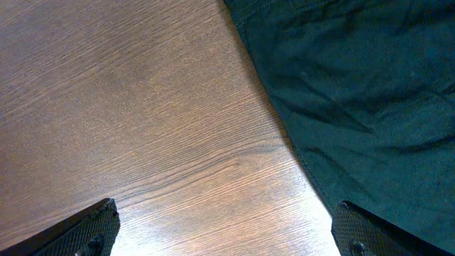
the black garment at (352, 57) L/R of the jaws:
Right.
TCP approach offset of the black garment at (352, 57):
18.3 centimetres.
